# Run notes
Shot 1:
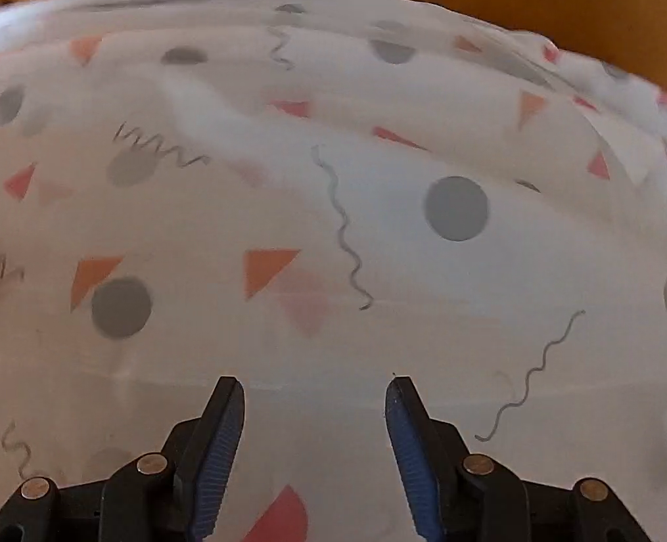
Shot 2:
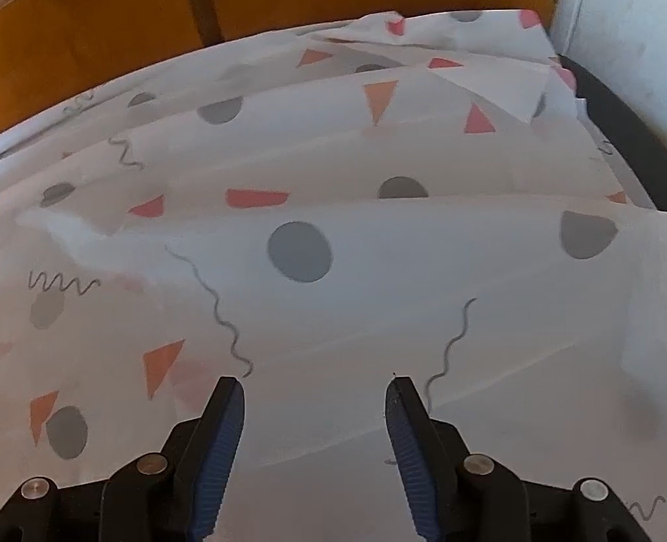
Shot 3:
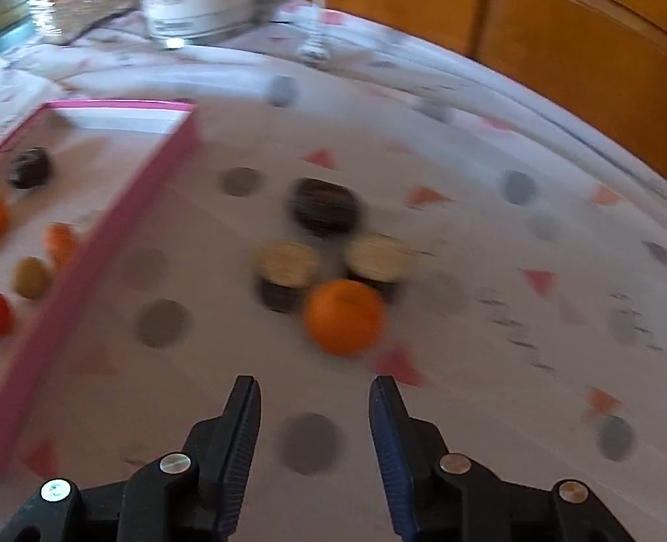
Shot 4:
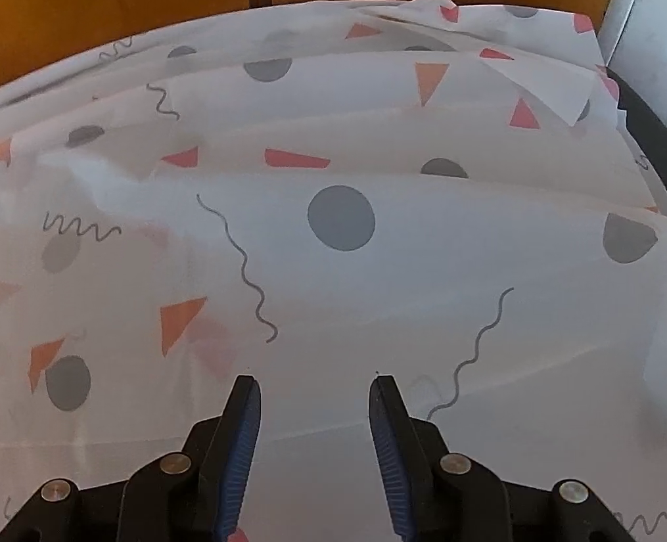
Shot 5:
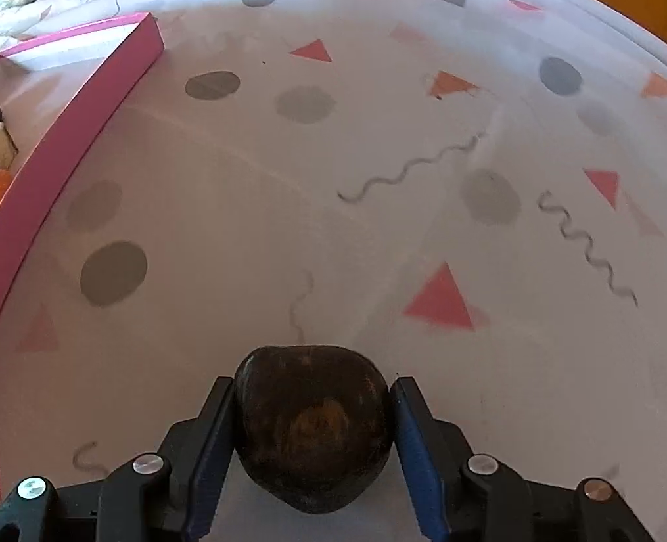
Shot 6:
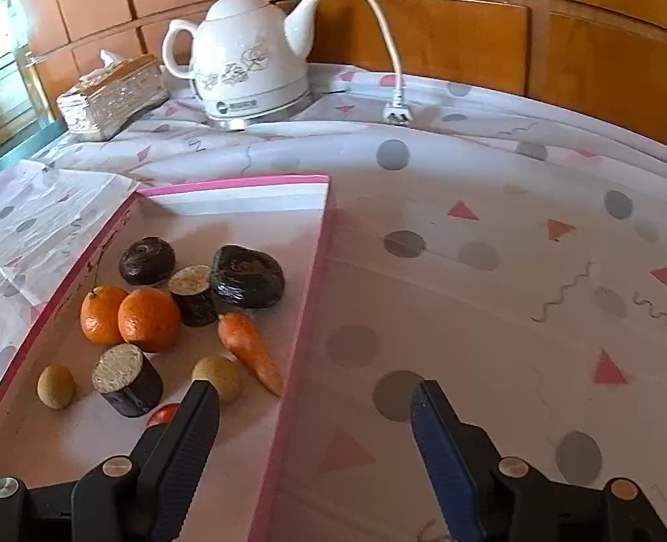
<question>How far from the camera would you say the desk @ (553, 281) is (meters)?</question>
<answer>0.255</answer>
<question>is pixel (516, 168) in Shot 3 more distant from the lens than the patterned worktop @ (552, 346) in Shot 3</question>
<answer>Yes.</answer>
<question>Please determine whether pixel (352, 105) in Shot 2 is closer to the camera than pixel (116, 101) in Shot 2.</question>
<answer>Yes.</answer>
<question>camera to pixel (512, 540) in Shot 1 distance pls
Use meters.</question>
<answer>0.053</answer>
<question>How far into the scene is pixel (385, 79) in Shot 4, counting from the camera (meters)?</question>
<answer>0.236</answer>
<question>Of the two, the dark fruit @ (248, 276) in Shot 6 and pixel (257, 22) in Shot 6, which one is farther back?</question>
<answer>pixel (257, 22) in Shot 6</answer>
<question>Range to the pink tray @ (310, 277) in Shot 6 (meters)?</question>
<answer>0.228</answer>
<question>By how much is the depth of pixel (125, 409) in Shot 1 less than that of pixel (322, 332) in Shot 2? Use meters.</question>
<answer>0.049</answer>
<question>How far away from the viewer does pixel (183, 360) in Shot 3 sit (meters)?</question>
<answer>0.199</answer>
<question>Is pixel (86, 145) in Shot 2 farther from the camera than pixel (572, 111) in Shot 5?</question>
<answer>Yes.</answer>
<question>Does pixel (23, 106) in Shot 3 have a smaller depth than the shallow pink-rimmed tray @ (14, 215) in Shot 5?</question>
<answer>No.</answer>
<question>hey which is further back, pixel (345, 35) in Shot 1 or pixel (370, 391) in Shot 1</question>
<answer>pixel (345, 35) in Shot 1</answer>
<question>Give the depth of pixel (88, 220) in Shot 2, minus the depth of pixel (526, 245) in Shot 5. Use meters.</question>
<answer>0.062</answer>
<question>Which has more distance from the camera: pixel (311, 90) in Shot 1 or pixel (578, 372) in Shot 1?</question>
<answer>pixel (311, 90) in Shot 1</answer>
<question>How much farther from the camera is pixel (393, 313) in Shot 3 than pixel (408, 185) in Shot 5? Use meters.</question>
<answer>0.058</answer>
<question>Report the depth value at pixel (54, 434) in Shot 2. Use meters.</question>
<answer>0.171</answer>
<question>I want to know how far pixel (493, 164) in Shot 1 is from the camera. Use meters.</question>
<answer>0.236</answer>
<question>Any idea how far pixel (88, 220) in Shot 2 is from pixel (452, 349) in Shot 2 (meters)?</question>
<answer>0.227</answer>
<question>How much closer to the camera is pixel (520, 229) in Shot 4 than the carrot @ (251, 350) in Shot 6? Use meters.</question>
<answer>0.044</answer>
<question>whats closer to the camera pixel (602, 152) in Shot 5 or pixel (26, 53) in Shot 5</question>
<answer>pixel (602, 152) in Shot 5</answer>
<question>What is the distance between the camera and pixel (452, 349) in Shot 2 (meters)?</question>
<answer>0.181</answer>
